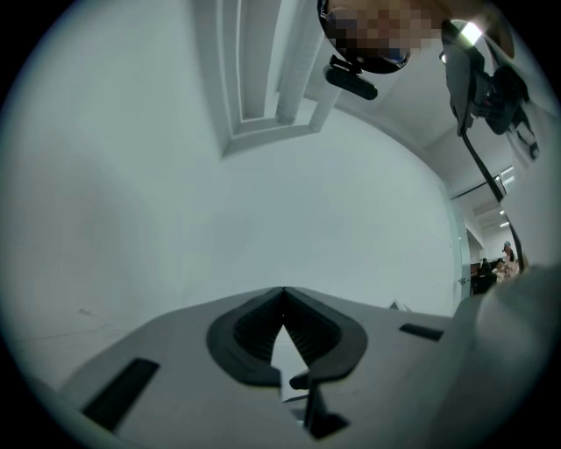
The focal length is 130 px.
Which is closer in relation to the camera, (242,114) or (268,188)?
(268,188)

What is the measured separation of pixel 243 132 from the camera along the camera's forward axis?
679 millimetres

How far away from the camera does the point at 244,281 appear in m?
0.478

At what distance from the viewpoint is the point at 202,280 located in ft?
1.484

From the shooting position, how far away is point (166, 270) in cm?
33.7

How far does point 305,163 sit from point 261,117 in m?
0.466

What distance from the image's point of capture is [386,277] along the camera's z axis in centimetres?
53.4

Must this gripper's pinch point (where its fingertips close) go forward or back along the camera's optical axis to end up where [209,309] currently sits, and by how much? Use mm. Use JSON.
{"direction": "back", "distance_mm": 43}

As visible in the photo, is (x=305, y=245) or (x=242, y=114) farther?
(x=242, y=114)

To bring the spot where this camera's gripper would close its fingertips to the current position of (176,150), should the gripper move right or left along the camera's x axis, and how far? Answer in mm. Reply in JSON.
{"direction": "left", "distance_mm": 307}

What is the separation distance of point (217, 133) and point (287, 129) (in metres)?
0.447

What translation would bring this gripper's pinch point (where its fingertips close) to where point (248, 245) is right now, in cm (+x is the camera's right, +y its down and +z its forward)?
(-14.1, 3.5, 40.2)

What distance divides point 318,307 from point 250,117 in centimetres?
101.5

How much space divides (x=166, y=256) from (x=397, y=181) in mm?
1355

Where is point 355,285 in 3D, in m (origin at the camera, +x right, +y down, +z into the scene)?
(0.325, 0.272, 0.510)

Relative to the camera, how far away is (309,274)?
0.507 metres

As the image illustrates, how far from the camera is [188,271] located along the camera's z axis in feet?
1.476

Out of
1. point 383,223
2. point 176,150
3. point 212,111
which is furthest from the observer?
point 383,223

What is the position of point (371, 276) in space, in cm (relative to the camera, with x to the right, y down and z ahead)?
(41.8, 24.8, 52.7)

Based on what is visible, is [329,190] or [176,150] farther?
[329,190]

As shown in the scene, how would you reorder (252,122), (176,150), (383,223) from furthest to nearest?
(252,122)
(383,223)
(176,150)

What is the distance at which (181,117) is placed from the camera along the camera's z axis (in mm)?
255

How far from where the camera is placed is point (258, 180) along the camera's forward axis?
59.8 centimetres

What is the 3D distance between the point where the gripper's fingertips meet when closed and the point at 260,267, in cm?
41.4

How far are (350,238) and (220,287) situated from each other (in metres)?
0.594

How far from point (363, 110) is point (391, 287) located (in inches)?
77.46

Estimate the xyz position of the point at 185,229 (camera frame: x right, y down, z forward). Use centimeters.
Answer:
(-36.4, 2.0, 43.5)
